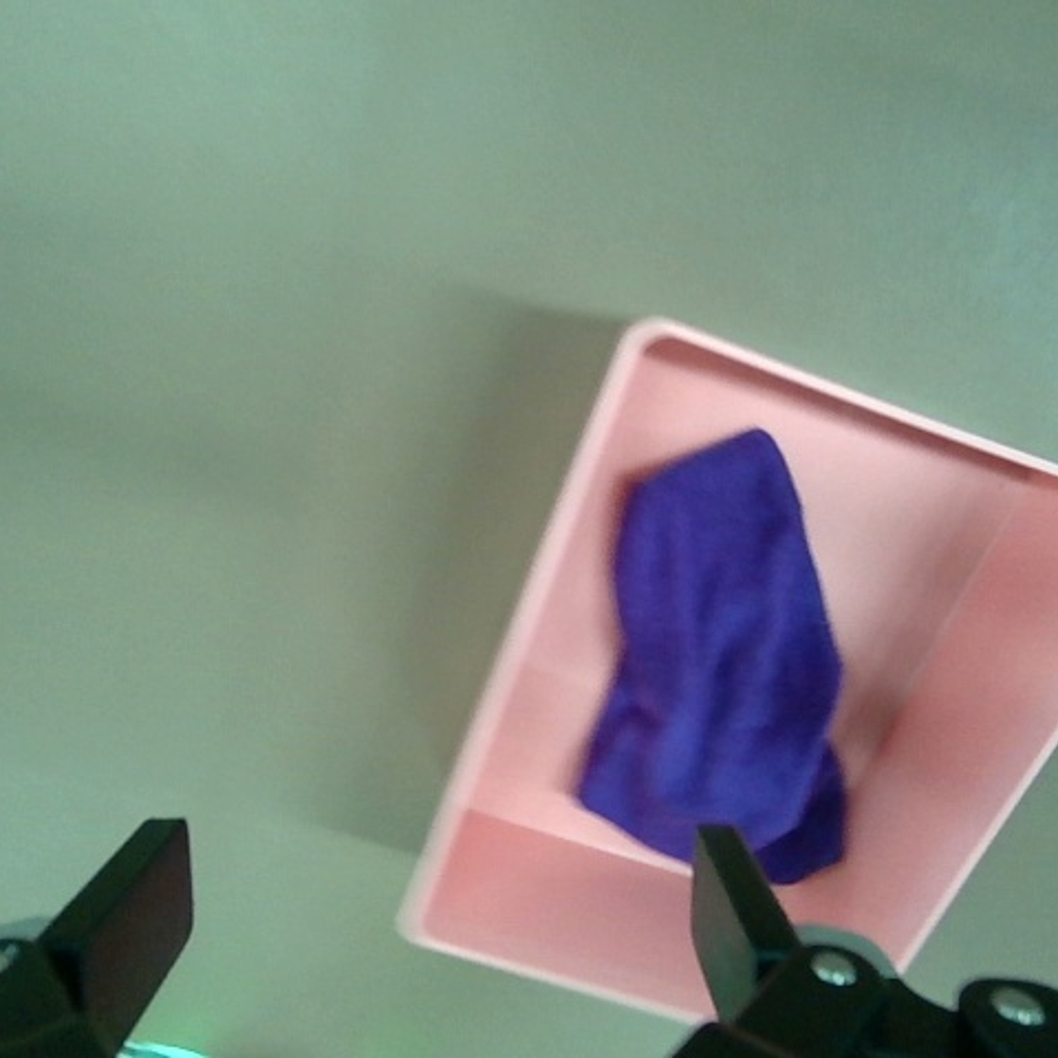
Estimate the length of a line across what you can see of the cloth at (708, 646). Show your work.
Physical size ~ 11.3 cm
Edge pixels: (623, 633), (841, 668)
Size in the image = sqrt((841 - 623)**2 + (668 - 633)**2) = 221 px
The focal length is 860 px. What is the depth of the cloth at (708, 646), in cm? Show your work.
Depth = focal length * physical size / size in the image = 860 * 11.3 / 221 = 44.0 cm
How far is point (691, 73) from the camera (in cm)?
37.1
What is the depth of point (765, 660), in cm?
44.2
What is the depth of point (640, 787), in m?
0.472
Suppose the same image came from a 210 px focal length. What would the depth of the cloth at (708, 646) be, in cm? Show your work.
Depth = focal length * physical size / size in the image = 210 * 11.3 / 221 = 10.7 cm
